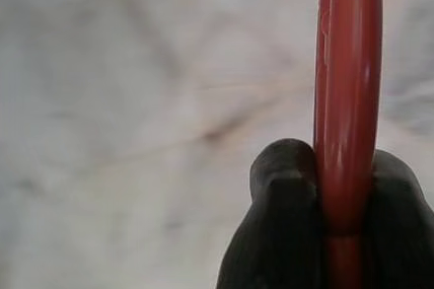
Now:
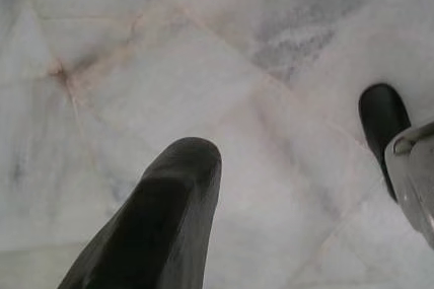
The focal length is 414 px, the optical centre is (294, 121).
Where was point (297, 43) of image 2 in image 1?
[432, 96]
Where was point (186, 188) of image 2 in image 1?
on the gripper
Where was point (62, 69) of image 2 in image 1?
[213, 131]
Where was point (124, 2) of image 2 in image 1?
[266, 69]
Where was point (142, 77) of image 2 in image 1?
[281, 136]
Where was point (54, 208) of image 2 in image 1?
[204, 258]
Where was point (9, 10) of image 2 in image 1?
[174, 84]
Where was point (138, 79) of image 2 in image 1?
[278, 138]
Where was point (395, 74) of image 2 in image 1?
out of view
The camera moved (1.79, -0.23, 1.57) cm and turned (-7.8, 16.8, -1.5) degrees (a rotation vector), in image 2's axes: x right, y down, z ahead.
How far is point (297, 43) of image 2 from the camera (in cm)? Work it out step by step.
Match in image 1: (432, 96)
Lens distortion: small
With the camera's turn undone = (432, 96) rotated by (7.8, -16.8, 1.5) degrees = (308, 43)
Parallax in x = 308 - 297 = 11 px
Pixels from centre = 308 - 294 = 14 px
Depth = (focal length * move right - pixels from centre * move ahead) / parallax = (414 * 1.79 - 14 * 1.57) / 11 = (741.06 - 21.98) / 11 = 719.08 / 11 = 65.4 cm
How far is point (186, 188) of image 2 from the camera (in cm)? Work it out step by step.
Match in image 1: it moves with the camera, so can't triangulate
Depth: about 7.3 cm
